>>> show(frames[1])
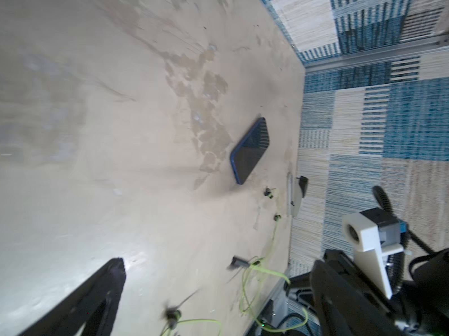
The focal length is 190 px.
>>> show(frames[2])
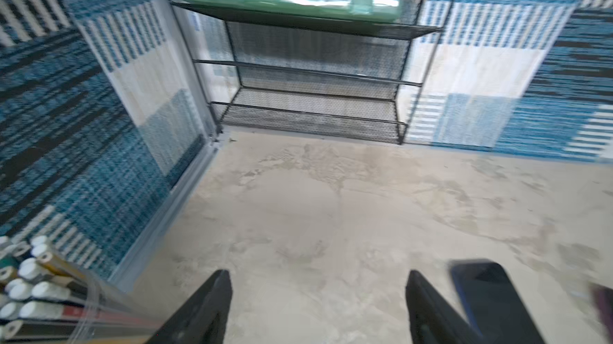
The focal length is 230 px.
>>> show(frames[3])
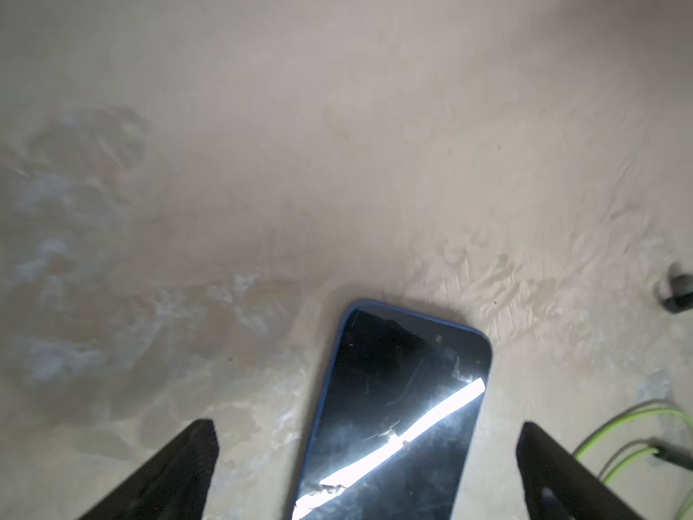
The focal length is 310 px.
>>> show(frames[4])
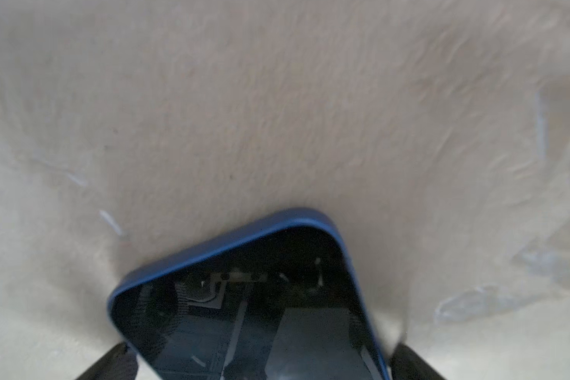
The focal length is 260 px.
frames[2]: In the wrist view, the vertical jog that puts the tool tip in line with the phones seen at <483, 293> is 183 millimetres down.
